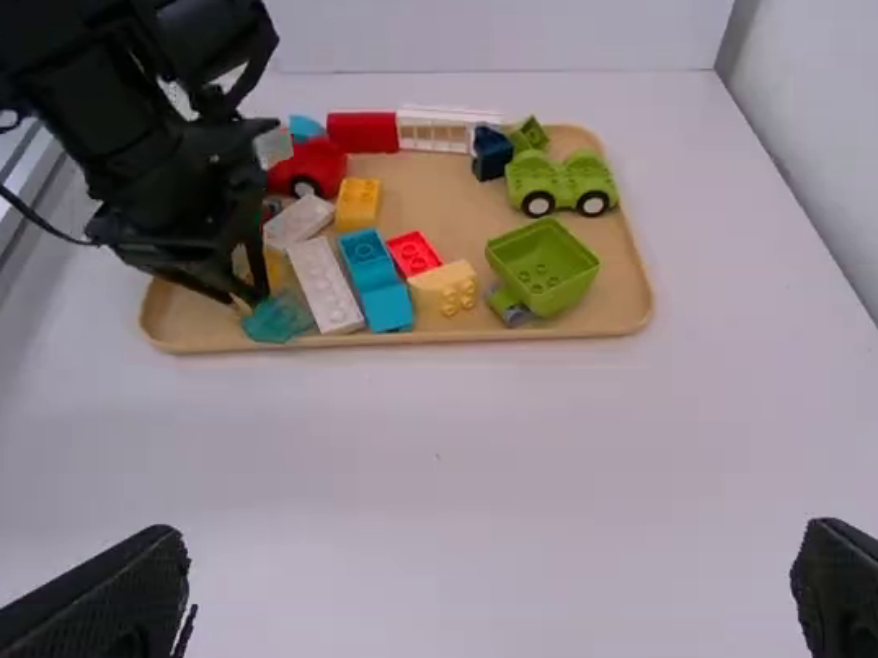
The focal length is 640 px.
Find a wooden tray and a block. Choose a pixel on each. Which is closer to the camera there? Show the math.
Wooden tray: at (433, 193), depth: about 57.7 cm
Block: at (323, 284), depth: about 47.7 cm
Depths: 47.7 < 57.7
Closer: block
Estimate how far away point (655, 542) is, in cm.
37.9
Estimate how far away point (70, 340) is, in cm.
45.4
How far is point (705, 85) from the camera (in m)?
0.739
